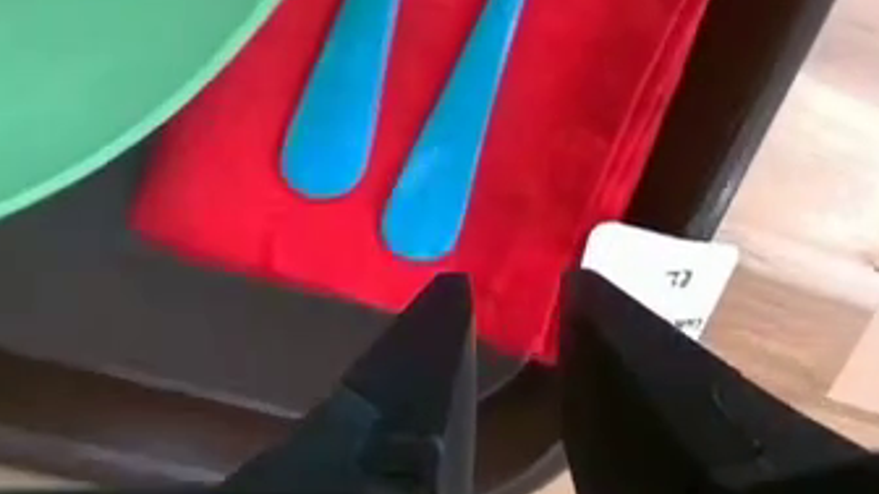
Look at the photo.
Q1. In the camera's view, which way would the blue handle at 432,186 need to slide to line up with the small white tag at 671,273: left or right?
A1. right

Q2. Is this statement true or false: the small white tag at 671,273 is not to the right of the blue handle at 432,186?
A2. false

